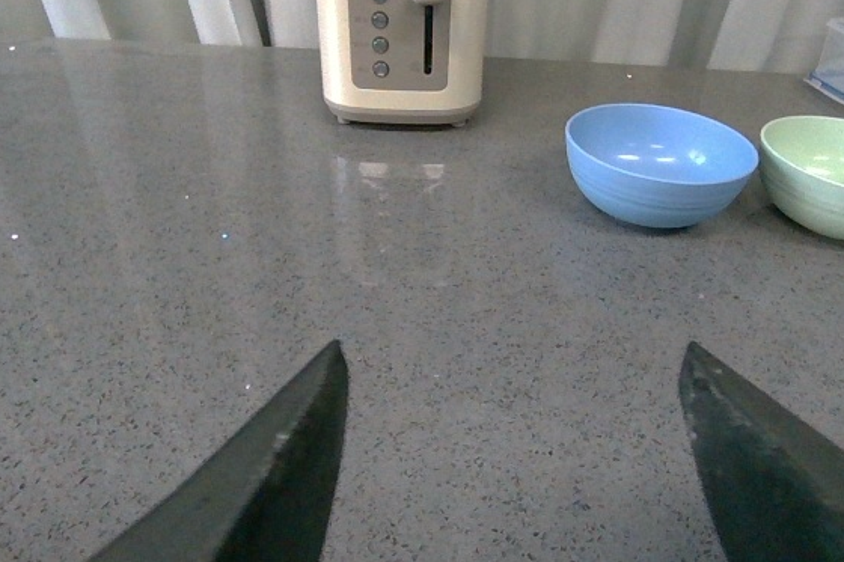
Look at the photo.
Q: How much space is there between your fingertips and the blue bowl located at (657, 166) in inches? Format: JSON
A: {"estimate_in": 16}
